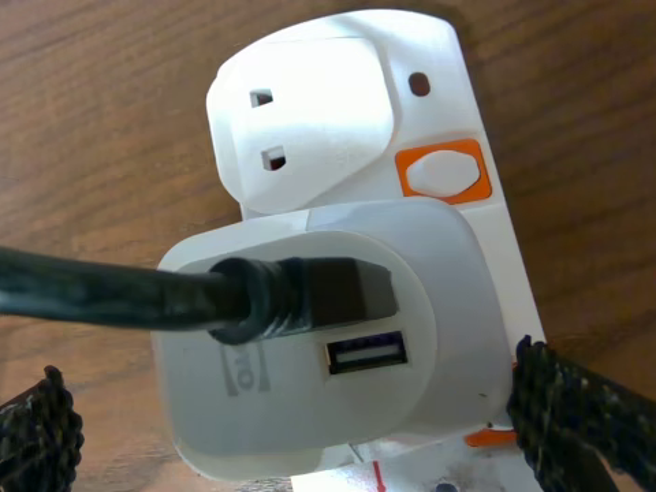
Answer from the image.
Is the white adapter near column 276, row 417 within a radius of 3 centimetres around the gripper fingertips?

Yes

